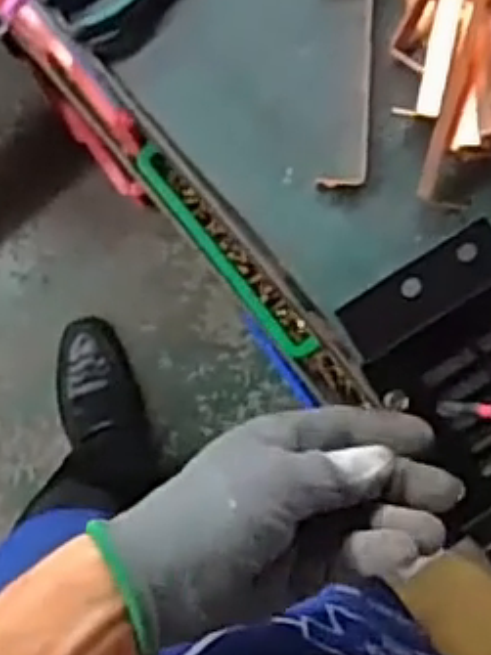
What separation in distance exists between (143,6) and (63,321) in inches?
30.24

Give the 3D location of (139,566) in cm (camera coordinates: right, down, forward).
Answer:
(-4.2, 9.6, 44.6)

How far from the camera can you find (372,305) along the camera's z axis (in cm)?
51.4

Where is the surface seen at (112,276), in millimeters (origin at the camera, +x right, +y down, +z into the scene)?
(-168, -64, 1435)

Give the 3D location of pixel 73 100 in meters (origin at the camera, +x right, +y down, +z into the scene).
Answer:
(-0.190, -0.250, 1.259)

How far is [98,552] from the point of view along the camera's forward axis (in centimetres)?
45.0

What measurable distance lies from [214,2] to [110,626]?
1.378 ft

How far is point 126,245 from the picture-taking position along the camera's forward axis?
56.61 inches

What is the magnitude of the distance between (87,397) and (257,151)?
749 millimetres

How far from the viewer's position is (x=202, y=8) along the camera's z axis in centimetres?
70.9

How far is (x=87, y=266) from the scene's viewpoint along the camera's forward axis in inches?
56.52

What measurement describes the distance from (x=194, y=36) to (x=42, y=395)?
0.788 metres

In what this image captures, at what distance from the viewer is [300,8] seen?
0.709 m

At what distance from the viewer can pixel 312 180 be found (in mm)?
700

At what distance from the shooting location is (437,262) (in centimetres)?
51.2

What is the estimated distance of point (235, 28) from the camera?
710 mm

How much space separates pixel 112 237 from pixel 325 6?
2.525ft

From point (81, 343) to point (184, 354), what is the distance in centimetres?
13.0
